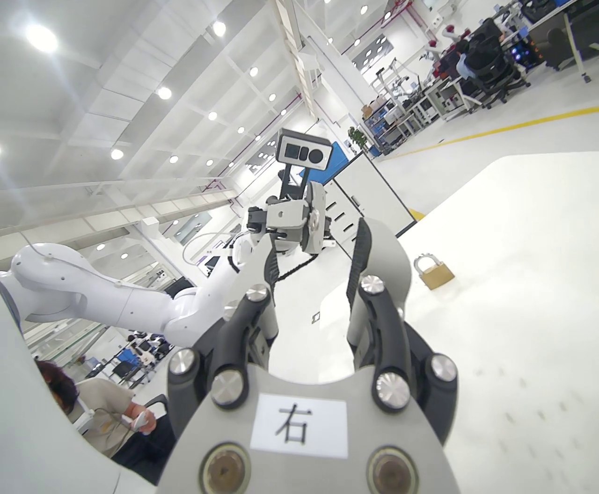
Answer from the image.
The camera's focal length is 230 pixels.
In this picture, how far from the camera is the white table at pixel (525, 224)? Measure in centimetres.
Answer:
32.2 centimeters
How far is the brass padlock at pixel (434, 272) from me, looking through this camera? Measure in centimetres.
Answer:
35.5 centimeters
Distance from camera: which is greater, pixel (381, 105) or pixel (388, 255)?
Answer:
pixel (381, 105)
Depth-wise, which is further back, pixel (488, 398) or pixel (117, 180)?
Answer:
pixel (117, 180)
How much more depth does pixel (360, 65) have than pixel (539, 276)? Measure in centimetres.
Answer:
586.4 centimeters
